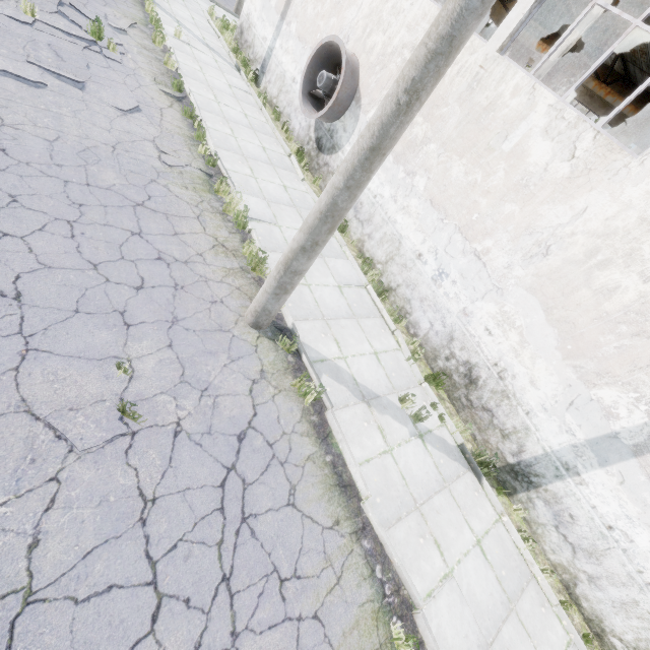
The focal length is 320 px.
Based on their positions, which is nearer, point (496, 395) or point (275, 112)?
point (496, 395)

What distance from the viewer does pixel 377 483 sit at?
5457 mm

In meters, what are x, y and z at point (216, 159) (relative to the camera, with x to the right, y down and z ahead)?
(-2.77, -4.22, 8.31)

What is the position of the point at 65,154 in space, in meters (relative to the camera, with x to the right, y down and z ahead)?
(-4.81, -3.15, 6.02)

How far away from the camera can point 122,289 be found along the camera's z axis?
16.5ft

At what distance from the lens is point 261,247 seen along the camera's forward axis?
24.0ft

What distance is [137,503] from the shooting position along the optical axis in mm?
3619

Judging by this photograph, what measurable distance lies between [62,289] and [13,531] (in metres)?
2.96

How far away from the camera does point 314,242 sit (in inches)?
183

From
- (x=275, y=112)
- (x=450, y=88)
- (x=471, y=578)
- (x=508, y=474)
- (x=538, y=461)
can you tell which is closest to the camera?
(x=471, y=578)

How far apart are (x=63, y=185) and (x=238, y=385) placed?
15.1 ft

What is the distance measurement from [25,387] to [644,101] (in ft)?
94.7

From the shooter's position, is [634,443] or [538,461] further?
[538,461]

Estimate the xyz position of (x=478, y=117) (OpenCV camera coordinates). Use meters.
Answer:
(3.42, -4.61, 7.22)

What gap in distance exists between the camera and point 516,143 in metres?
6.68

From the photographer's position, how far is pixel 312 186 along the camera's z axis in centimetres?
1107

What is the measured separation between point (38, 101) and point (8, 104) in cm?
60

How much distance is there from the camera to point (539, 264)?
6453 mm

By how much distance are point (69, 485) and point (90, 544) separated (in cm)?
63

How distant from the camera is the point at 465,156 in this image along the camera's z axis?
24.5 feet

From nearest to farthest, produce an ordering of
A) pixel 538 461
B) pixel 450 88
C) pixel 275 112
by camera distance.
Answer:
pixel 538 461 → pixel 450 88 → pixel 275 112

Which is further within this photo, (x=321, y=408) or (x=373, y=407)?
(x=373, y=407)

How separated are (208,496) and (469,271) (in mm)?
6797
